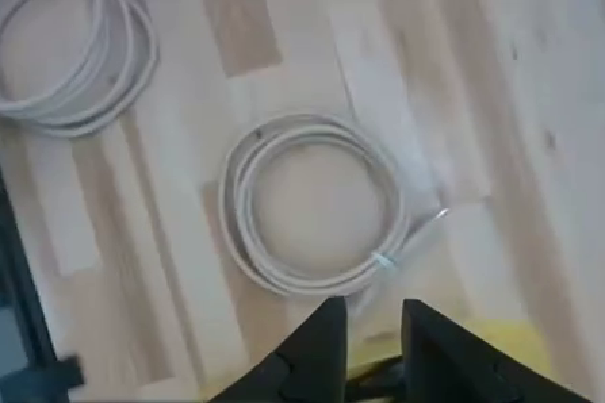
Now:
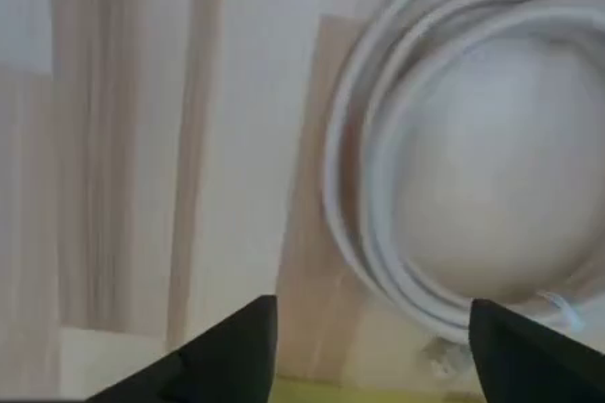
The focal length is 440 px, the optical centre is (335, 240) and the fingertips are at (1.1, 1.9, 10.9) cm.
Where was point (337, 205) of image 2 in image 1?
[243, 262]
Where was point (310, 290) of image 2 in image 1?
[257, 310]
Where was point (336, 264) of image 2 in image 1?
[259, 290]
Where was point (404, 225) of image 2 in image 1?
[280, 254]
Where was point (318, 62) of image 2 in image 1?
[206, 205]
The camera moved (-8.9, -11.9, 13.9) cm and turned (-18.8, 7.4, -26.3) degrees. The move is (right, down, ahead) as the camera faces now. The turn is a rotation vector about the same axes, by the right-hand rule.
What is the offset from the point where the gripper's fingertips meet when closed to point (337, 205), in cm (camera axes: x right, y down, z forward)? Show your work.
In image 1: (243, 262)
Lens distortion: small
Corrected for the turn = (243, 262) rotated by (18.8, -7.4, 26.3) degrees = (211, 55)
Disparity in y = 55 - 205 = -150 px
Pixels from centre = 55 - 240 = -185 px
Depth = (focal length * move down - pixels from centre * move ahead) / disparity = (440 * (-11.9) - (-185) * 13.9) / (-150) = (-5236 - (-2571.5)) / (-150) = -2664.5 / (-150) = 17.8 cm
Right of the camera = (x - centre x) * depth / focal length = (337 - 335) * 17.8 / 440 = 0.1 cm
Down from the camera = (y - centre y) * depth / focal length = (205 - 240) * 17.8 / 440 = -1.4 cm
From the fingertips = (right, down, depth) - fingertips = (0.1, -1.4, 17.8) - (1.1, 1.9, 10.9) = (-1.0, -3.3, 6.9) cm
Between the fingers? no
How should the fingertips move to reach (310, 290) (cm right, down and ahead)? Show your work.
In image 1: (257, 310)
Lens distortion: small
Corrected for the turn = (257, 310) rotated by (18.8, -7.4, 26.3) degrees = (206, 111)
Disparity in y = 111 - 290 = -179 px
Pixels from centre = 111 - 240 = -129 px
Depth = (focal length * move down - pixels from centre * move ahead) / disparity = (440 * (-11.9) - (-129) * 13.9) / (-179) = (-5236 - (-1793.1)) / (-179) = -3442.9 / (-179) = 19.2 cm
Right of the camera = (x - centre x) * depth / focal length = (310 - 335) * 19.2 / 440 = -1.1 cm
Down from the camera = (y - centre y) * depth / focal length = (290 - 240) * 19.2 / 440 = 2.2 cm
From the fingertips = (right, down, depth) - fingertips = (-1.1, 2.2, 19.2) - (1.1, 1.9, 10.9) = (-2.2, 0.3, 8.3) cm
Between the fingers? no
